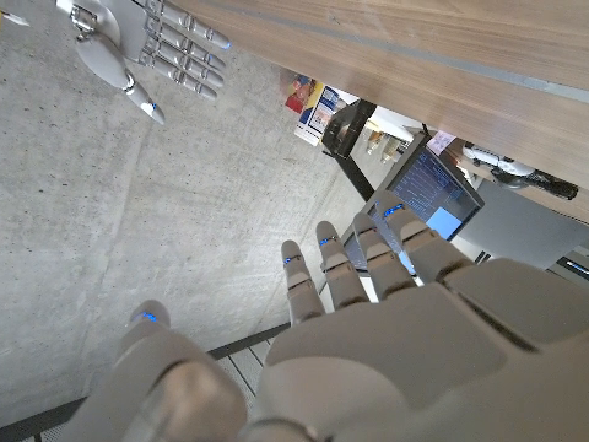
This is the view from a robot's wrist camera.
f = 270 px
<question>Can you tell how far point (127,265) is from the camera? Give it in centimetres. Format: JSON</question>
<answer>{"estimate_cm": 101.8}</answer>
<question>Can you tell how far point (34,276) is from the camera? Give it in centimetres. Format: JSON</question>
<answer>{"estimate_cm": 81.8}</answer>
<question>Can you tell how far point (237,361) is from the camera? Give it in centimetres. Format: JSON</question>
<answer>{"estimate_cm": 179.5}</answer>
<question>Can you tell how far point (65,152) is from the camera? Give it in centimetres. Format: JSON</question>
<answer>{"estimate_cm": 73.5}</answer>
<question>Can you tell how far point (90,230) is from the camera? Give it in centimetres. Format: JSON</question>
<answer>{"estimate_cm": 86.8}</answer>
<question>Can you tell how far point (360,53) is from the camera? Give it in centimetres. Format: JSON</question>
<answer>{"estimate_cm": 40.6}</answer>
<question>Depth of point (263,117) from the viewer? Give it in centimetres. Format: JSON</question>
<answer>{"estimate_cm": 112.3}</answer>
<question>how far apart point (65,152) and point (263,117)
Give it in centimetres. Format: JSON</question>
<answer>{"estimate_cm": 66.4}</answer>
